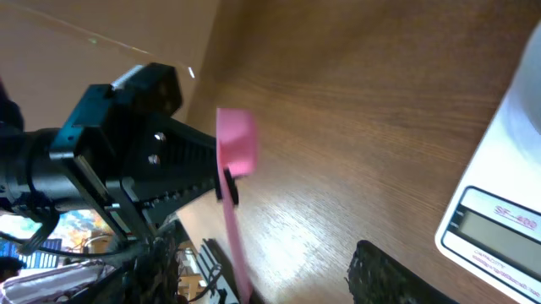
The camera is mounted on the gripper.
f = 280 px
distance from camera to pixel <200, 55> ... 81.6 cm
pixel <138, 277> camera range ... 6.9 cm
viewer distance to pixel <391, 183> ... 28.7 cm
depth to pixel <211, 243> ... 57.4 cm
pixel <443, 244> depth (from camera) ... 22.6 cm
